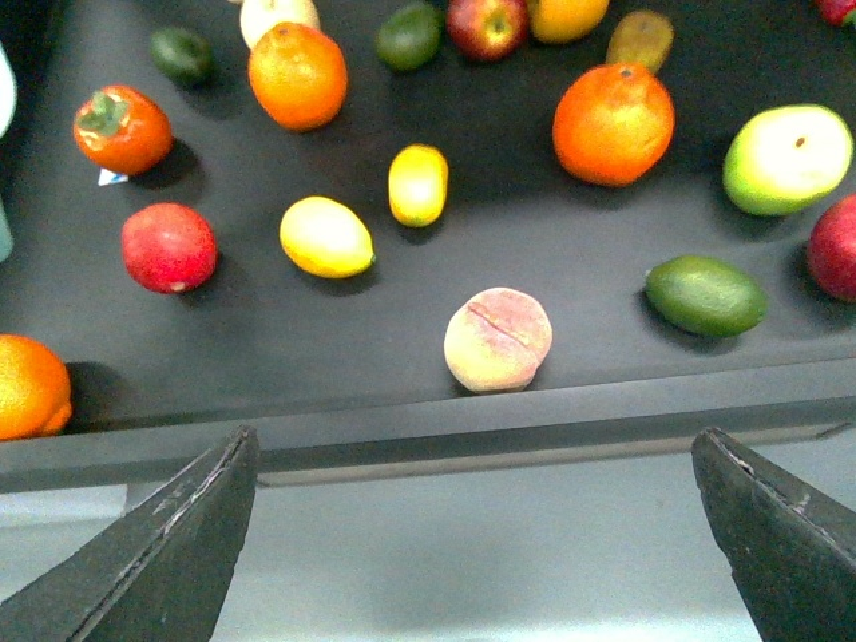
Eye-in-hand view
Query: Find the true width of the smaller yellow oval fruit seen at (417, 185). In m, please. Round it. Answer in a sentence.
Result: The real width of the smaller yellow oval fruit seen at (417, 185) is roughly 0.05 metres.
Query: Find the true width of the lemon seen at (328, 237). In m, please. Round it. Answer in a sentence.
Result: The real width of the lemon seen at (328, 237) is roughly 0.08 metres.
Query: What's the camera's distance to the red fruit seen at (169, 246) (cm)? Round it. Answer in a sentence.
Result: The depth of the red fruit seen at (169, 246) is 46 centimetres.
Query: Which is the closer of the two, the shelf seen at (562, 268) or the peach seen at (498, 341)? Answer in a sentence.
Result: Between the peach seen at (498, 341) and the shelf seen at (562, 268), the nearer to the camera turns out to be the peach.
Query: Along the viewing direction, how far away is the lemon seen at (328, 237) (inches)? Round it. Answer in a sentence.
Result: The lemon seen at (328, 237) lies at roughly 18 inches from the camera.
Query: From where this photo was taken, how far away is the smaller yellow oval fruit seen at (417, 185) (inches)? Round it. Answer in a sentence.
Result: The smaller yellow oval fruit seen at (417, 185) sits 19 inches from the camera.
